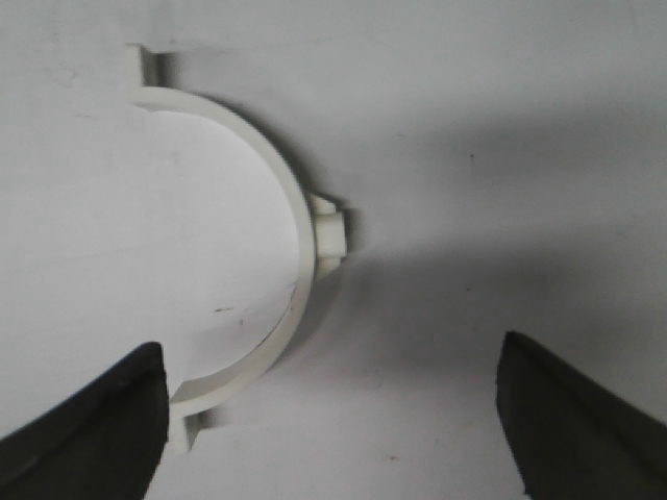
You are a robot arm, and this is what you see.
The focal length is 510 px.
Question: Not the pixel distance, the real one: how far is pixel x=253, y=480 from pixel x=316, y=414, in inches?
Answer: The distance is about 1.5 in.

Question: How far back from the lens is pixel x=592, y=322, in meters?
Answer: 0.217 m.

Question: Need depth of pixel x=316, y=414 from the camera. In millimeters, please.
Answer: Close to 218 mm.

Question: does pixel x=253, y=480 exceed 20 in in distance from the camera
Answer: no

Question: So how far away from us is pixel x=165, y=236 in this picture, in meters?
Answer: Depth: 0.212 m.

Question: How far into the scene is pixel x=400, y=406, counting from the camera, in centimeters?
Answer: Its depth is about 21.9 cm.

